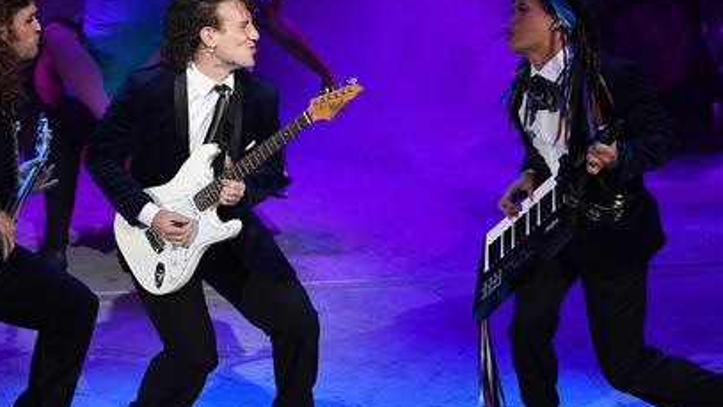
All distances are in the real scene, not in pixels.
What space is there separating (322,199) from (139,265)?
770 cm

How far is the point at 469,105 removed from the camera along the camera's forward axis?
2363cm

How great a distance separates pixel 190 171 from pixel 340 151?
9537 mm

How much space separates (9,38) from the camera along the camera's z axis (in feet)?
38.2

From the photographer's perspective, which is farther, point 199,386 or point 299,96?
point 299,96

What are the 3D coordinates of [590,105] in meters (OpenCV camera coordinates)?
(0.71, -0.30, 12.24)

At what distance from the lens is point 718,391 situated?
12729mm

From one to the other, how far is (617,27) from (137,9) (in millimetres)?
5510

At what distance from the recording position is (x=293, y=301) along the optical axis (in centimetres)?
1253

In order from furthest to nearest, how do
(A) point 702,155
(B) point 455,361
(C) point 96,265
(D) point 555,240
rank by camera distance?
(A) point 702,155 > (C) point 96,265 > (B) point 455,361 > (D) point 555,240

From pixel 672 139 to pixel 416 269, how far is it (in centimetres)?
540

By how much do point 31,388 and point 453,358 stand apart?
3215 millimetres

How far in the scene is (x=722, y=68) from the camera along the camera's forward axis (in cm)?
2250

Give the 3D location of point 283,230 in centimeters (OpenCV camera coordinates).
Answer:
(-38, 13, 1895)

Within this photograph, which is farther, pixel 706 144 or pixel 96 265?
pixel 706 144

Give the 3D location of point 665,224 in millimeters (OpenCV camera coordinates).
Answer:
(1479, 104, 19112)

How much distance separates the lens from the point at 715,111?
2237 centimetres

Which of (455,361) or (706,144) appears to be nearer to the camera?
(455,361)

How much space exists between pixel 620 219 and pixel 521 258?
13.7 inches

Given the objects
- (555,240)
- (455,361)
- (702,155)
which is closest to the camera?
(555,240)

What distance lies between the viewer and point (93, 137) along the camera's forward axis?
12.5 m

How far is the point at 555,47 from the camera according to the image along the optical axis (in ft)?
41.1

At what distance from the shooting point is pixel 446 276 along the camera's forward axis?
17.5 meters
